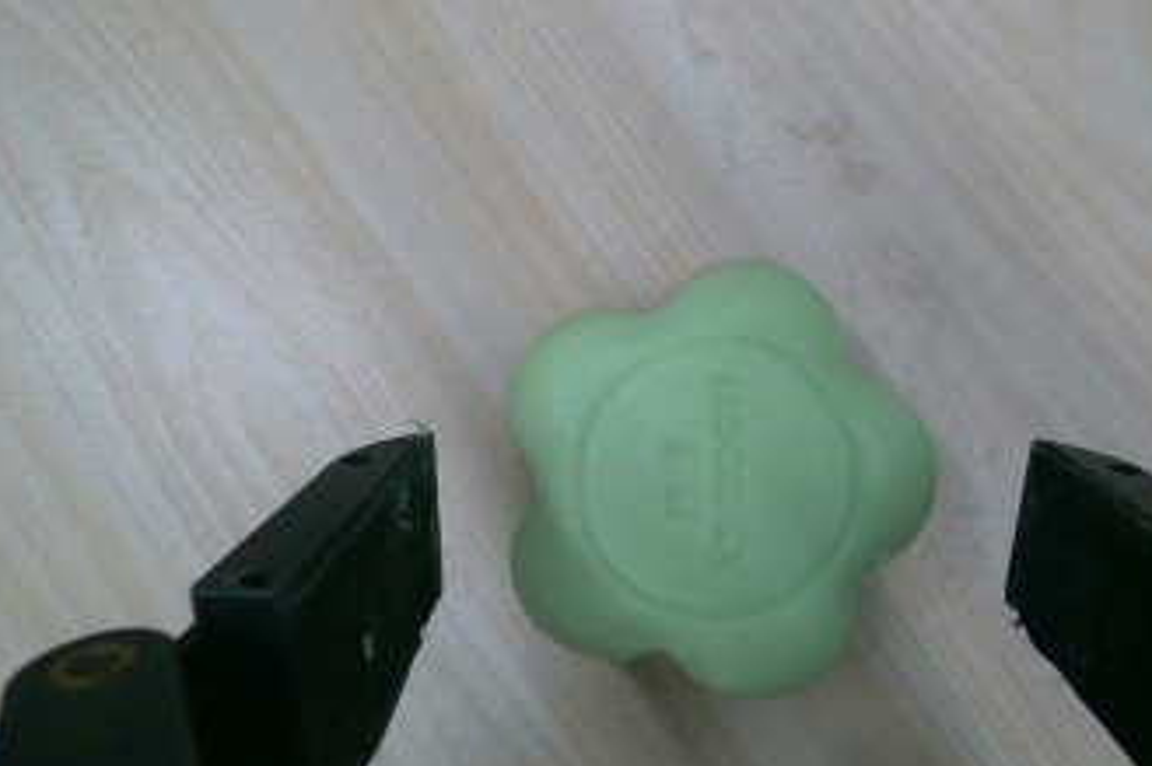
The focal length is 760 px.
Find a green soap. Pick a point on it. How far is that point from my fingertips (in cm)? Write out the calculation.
Where the fingertips would meet: pixel (709, 477), depth ≈ 11.2 cm
Green soap: pixel (730, 463), depth ≈ 10.3 cm
Forward = object depth − fingertip depth = 10.3 − 11.2 = -0.9 cm
Right of the fingertips ≈ 0.2 cm
Down from the fingertips ≈ -0.3 cm
Distance = √(forward² + right² + down²) = √((-0.9)² + 0.2² + (-0.3)²) = 1.0 cm
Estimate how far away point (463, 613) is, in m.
0.14
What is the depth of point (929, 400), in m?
0.14
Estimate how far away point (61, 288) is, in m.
0.14
